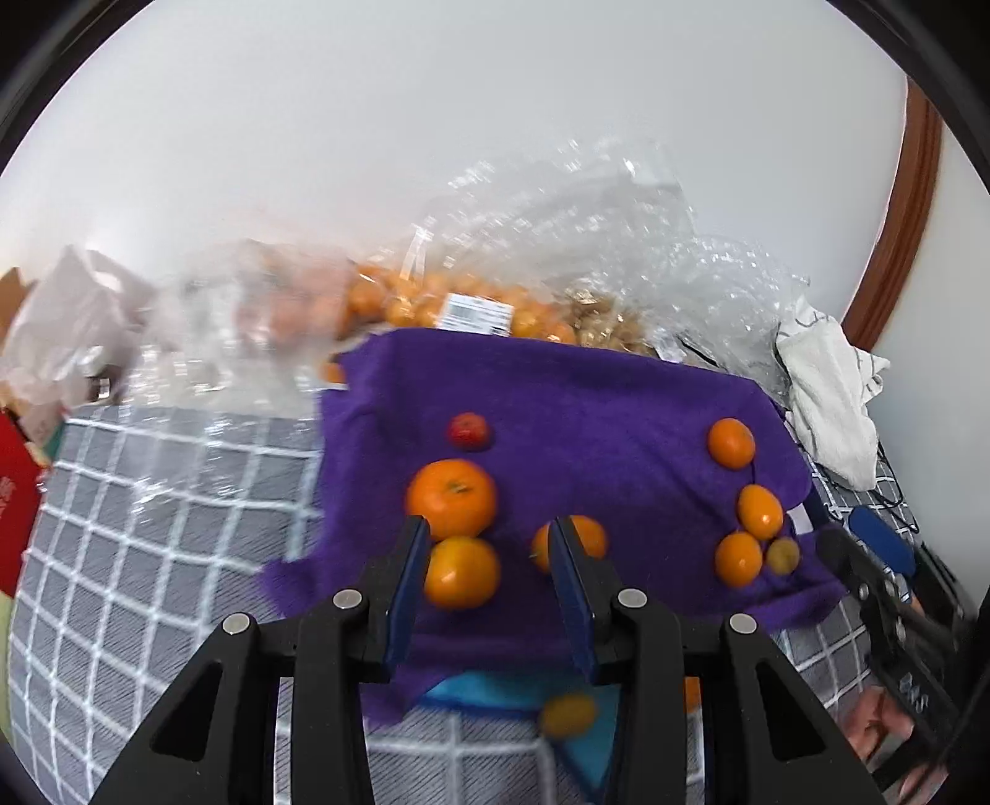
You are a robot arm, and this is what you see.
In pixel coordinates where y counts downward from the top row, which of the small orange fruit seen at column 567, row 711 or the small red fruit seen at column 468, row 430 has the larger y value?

the small orange fruit

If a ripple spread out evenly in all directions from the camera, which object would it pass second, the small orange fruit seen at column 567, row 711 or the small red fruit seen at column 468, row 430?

the small red fruit

